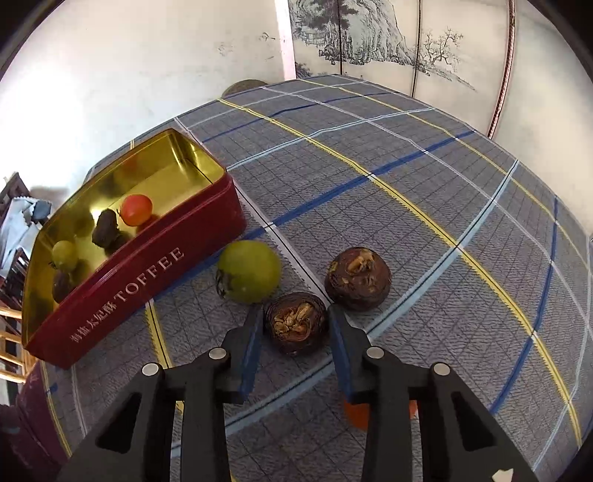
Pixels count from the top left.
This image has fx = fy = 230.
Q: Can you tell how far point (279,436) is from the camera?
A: about 90 mm
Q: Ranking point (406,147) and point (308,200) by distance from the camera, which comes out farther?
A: point (406,147)
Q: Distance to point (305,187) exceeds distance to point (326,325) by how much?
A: about 85 mm
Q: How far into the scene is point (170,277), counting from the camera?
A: about 145 mm
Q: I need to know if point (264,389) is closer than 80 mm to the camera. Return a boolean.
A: false
